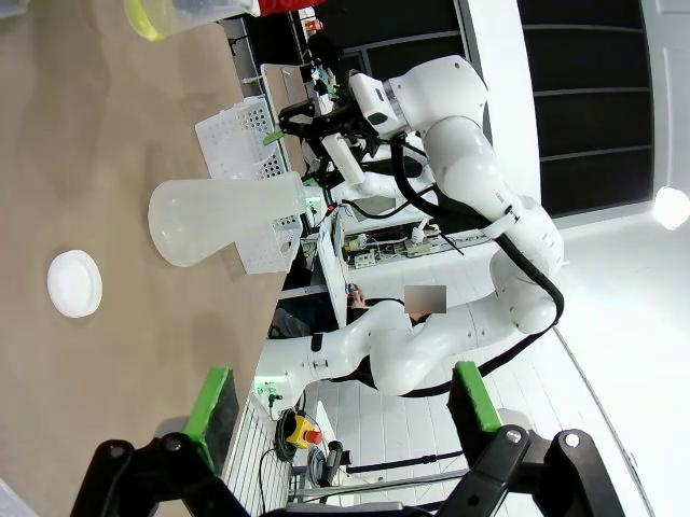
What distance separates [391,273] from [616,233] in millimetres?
3134

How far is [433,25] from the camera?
3.659 metres

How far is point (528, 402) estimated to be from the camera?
2806 mm

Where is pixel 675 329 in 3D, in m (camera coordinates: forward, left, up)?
(2.772, -3.239, -0.619)

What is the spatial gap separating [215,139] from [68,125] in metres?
0.290

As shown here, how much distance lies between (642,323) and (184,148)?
408.5cm

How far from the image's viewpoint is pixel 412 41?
379.2 centimetres

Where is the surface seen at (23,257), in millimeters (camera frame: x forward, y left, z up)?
(209, 226, 5)

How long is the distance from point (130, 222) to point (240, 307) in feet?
0.900

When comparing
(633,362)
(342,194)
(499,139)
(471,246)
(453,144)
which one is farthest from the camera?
(471,246)

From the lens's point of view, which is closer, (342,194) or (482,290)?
(342,194)

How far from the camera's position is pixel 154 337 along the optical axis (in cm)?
36.1

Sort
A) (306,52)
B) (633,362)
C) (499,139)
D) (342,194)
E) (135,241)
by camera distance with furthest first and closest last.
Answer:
(499,139), (306,52), (633,362), (342,194), (135,241)

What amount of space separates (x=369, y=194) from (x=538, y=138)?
3308 mm

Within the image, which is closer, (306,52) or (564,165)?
(306,52)

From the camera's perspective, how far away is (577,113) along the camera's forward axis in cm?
393.3

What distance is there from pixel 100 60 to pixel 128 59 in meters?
0.061

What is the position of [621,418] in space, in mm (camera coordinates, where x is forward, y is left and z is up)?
(2318, -2164, -1189)

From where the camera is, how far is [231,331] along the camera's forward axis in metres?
0.551

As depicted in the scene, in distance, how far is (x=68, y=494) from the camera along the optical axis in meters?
0.191

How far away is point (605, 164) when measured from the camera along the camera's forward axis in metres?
4.255

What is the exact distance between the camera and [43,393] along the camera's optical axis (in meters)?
0.203

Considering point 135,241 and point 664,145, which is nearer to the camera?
point 135,241
